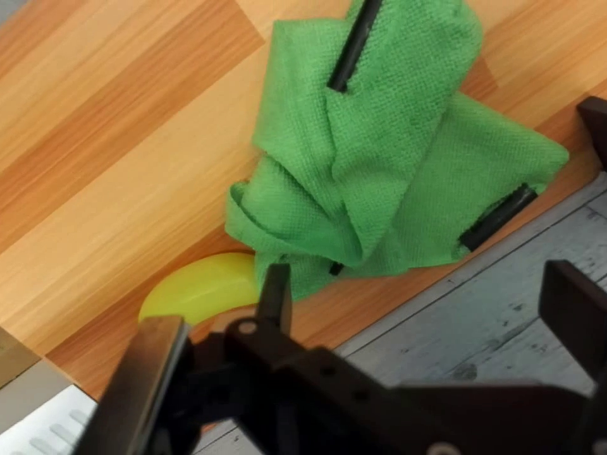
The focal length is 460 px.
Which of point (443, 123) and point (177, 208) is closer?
point (443, 123)

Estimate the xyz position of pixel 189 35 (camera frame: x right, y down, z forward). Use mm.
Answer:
(-55, -94, 231)

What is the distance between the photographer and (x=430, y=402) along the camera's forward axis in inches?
3.53

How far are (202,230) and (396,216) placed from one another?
0.11 metres

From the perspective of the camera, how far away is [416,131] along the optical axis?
0.21 meters

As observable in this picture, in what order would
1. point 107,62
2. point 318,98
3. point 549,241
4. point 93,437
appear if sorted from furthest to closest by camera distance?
point 549,241, point 107,62, point 318,98, point 93,437

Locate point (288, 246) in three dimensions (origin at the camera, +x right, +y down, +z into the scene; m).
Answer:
(-0.008, 0.009, 0.235)

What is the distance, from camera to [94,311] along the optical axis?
0.29 meters

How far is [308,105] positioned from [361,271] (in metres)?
0.10

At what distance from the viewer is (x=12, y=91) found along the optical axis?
242mm

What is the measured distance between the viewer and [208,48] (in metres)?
0.23

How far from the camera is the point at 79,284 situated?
0.934 ft

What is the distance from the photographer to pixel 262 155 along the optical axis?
255 millimetres

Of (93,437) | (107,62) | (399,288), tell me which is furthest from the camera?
(399,288)

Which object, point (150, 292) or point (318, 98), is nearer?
point (318, 98)

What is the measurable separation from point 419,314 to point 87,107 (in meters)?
0.22

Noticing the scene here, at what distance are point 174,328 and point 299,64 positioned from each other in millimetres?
143

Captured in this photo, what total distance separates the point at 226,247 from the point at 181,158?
0.187 ft

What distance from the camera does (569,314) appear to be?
0.452 feet

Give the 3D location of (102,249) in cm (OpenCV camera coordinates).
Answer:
(-11.5, 1.3, 27.6)

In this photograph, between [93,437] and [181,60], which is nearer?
[93,437]

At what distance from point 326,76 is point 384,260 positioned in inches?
4.26

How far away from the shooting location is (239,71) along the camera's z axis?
23.8 centimetres
